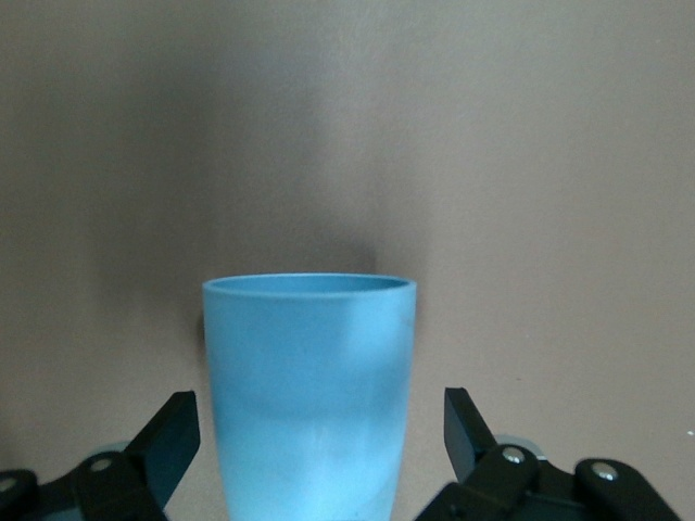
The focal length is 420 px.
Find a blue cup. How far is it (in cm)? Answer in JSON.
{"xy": [310, 350], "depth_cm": 14.3}
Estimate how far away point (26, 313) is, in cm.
18.7
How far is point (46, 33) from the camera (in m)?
0.196
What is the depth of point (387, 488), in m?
0.165
